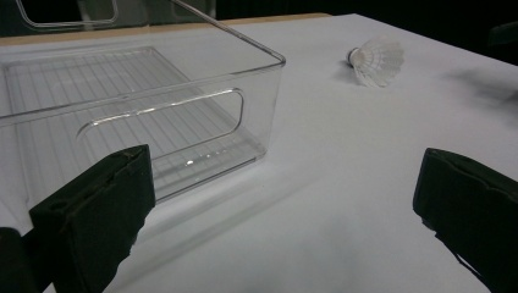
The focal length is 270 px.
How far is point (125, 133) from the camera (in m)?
0.21
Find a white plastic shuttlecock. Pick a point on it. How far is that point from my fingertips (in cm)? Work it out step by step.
Where the fingertips would meet: pixel (281, 164), depth: about 11.4 cm
White plastic shuttlecock: pixel (374, 59), depth: about 35.3 cm
Ahead = object depth - fingertip depth = 35.3 - 11.4 = 23.9 cm
Right of the fingertips: about 14.5 cm
Down from the fingertips: about -12.5 cm
Distance = sqrt(ahead^2 + right^2 + down^2) = sqrt(23.9^2 + 14.5^2 + (-12.5)^2) = 30.6 cm
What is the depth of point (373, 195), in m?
0.19
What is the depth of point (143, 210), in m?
0.08
